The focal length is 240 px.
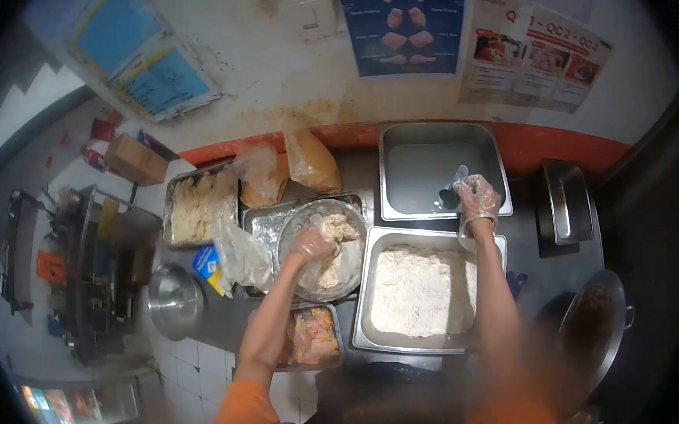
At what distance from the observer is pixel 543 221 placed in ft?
2.301

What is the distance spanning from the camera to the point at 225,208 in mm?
682

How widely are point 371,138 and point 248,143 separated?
1.209 ft

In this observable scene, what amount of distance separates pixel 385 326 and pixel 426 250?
21.5 cm

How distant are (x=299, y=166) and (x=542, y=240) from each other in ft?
2.985

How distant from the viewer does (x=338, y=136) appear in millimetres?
637

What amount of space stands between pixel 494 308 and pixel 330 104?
1.809 ft

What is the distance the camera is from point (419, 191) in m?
0.671

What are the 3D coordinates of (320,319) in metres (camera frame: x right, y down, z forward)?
(-0.050, 0.286, 0.593)

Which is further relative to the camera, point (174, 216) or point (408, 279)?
point (174, 216)

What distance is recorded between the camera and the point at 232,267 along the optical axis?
1.477 ft

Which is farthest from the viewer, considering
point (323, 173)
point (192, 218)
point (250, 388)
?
point (192, 218)

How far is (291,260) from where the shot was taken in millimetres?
470

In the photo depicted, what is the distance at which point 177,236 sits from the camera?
738 mm

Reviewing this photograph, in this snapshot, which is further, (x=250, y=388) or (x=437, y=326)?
(x=437, y=326)

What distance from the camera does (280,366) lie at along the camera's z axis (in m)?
0.547

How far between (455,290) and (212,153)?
85.3cm

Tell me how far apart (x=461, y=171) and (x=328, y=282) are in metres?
0.422

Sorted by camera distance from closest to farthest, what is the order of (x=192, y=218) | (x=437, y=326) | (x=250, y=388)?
1. (x=250, y=388)
2. (x=437, y=326)
3. (x=192, y=218)

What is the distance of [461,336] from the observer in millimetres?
504

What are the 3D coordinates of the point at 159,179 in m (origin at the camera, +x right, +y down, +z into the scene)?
(-2.167, -0.378, 2.283)

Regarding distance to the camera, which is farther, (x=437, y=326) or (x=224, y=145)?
(x=224, y=145)

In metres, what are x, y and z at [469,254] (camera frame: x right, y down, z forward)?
(0.347, 0.114, 0.567)
